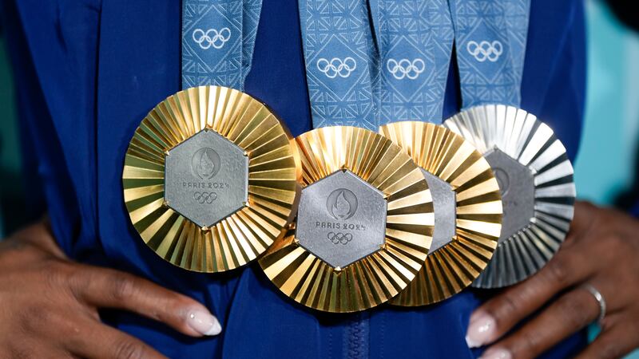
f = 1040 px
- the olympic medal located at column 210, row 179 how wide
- 8.3 cm
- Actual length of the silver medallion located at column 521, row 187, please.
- 8.1 cm
